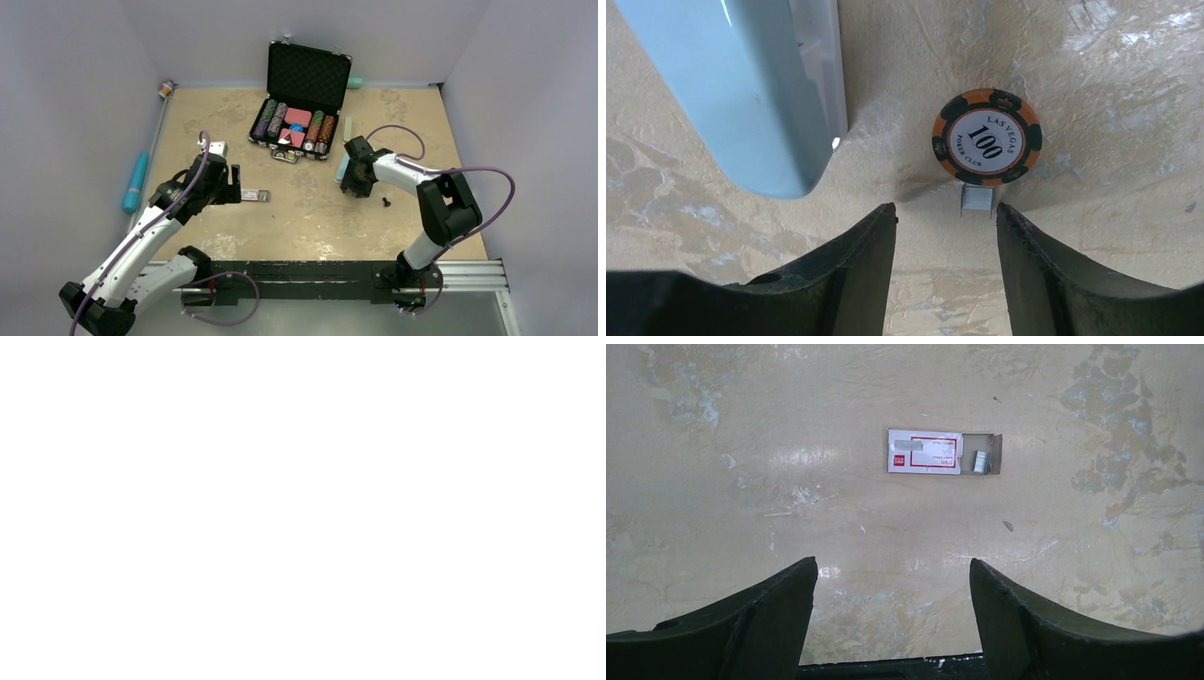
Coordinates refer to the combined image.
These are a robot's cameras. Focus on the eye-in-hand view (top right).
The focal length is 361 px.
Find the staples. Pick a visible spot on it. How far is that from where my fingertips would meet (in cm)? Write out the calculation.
Where the fingertips would meet: at (943, 232), depth ~ 14.8 cm
Staples: at (978, 200), depth ~ 15.1 cm
Ahead = object depth - fingertip depth = 15.1 - 14.8 = 0.3 cm
Right of the fingertips ~ 1.4 cm
Down from the fingertips ~ -1.3 cm
Straight-line distance = sqrt(ahead**2 + right**2 + down**2) = sqrt(0.3**2 + 1.4**2 + (-1.3)**2) = 1.9 cm
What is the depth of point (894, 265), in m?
0.183
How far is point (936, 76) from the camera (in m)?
0.121
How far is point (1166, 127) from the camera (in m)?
0.122
